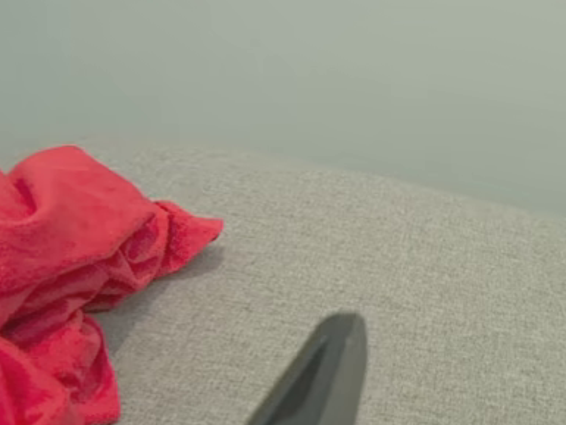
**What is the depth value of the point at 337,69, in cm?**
72.6 cm

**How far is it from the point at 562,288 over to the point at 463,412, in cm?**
11.2 cm

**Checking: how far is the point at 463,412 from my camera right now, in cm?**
25.1 cm

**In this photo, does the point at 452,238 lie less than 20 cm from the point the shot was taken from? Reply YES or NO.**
NO

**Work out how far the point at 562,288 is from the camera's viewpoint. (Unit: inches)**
13.0 in

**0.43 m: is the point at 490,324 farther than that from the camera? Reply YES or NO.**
NO

